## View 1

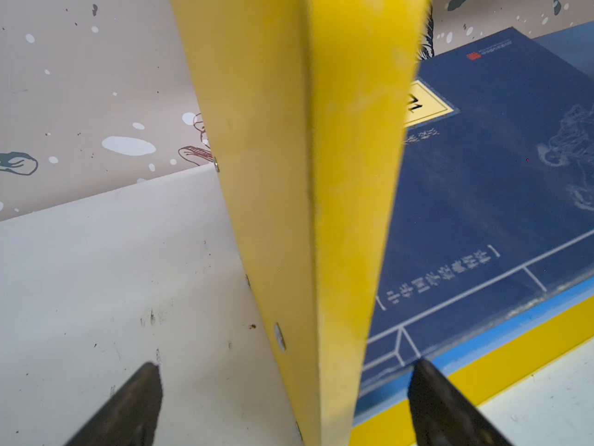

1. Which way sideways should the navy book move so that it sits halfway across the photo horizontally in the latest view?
left
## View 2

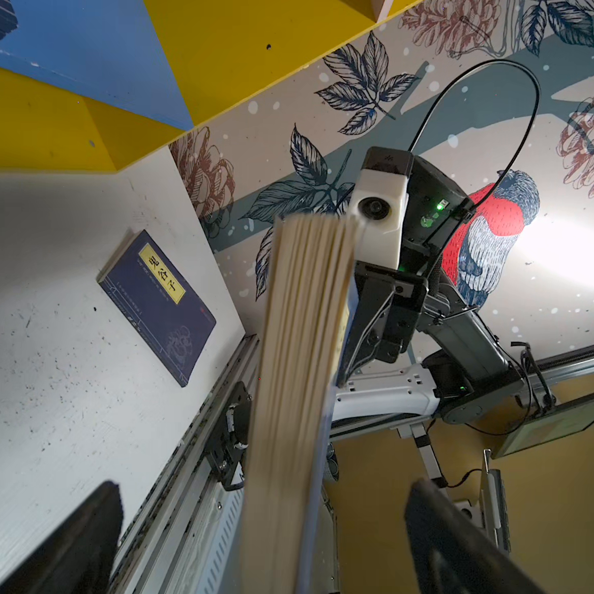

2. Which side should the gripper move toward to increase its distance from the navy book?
right
